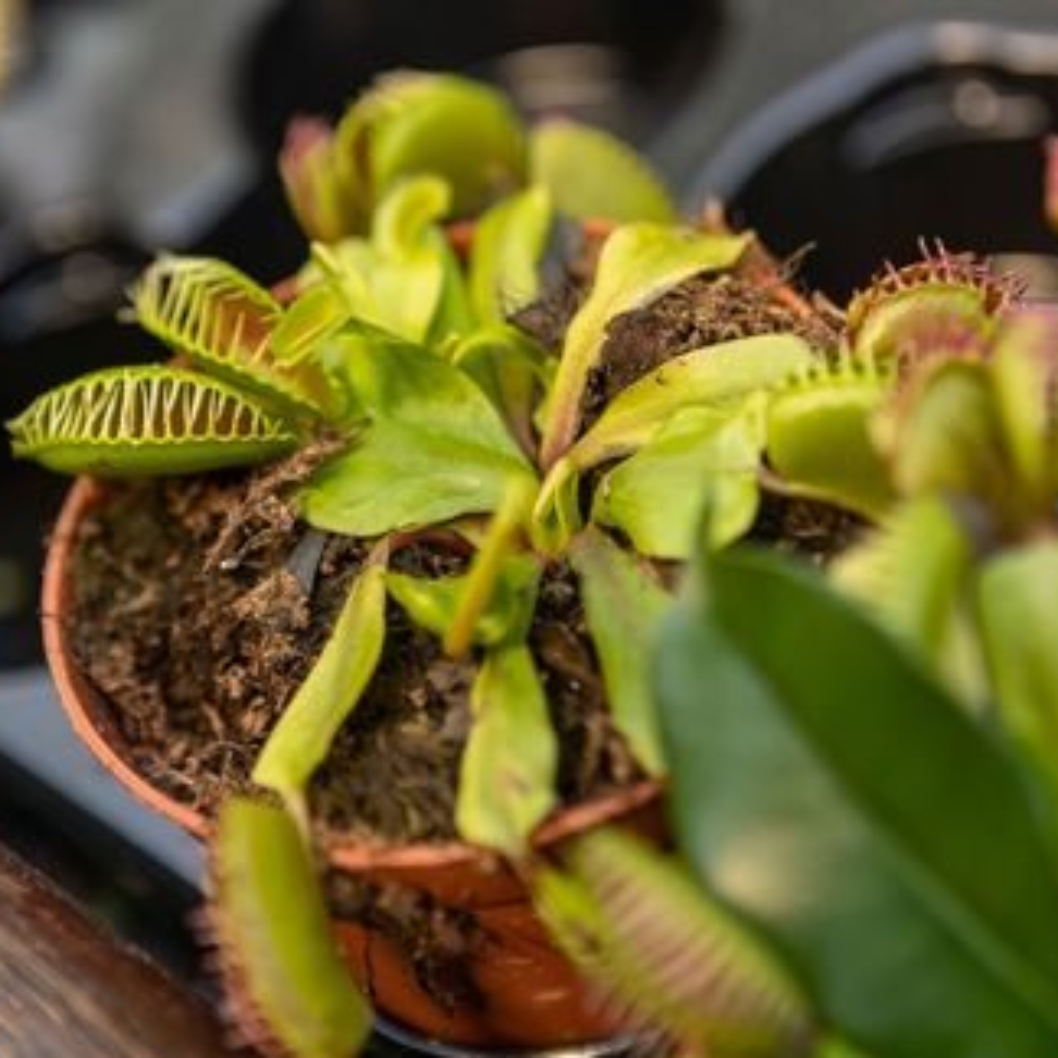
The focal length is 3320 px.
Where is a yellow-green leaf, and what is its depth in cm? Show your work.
Position in the image: (328, 690)
Opposite edges: (275, 791), (383, 566)
Apparent span = √((383 - 275)² + (791 - 566)²) = 250 px
Real span ≈ 2.6 cm
Depth = focal length × real span / apparent span = 3320 × 2.6 / 250 = 34.5 cm
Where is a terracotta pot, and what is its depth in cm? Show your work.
Position in the image: (442, 866)
Opposite edges: (44, 618), (612, 1030)
Apparent span = √((612 - 44)² + (1030 - 618)²) = 702 px
Real span ≈ 7.6 cm
Depth = focal length × real span / apparent span = 3320 × 7.6 / 702 = 35.9 cm
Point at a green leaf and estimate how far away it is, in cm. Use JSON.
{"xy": [880, 834], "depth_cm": 28.3}
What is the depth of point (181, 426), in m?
0.358
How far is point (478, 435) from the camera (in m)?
0.358
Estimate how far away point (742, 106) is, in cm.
47.4
